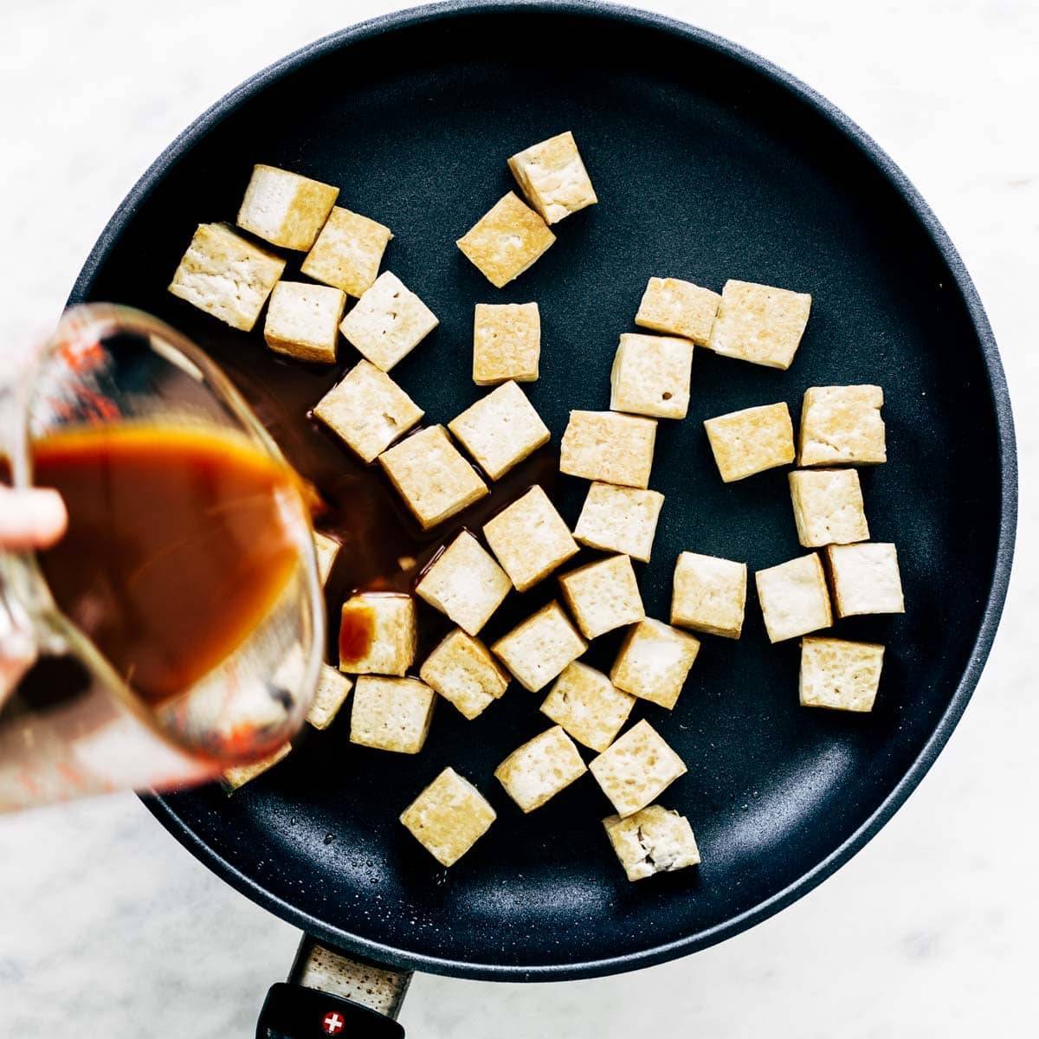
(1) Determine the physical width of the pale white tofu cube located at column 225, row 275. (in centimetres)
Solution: 2.3cm
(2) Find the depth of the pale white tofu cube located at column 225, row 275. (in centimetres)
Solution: 44.2cm
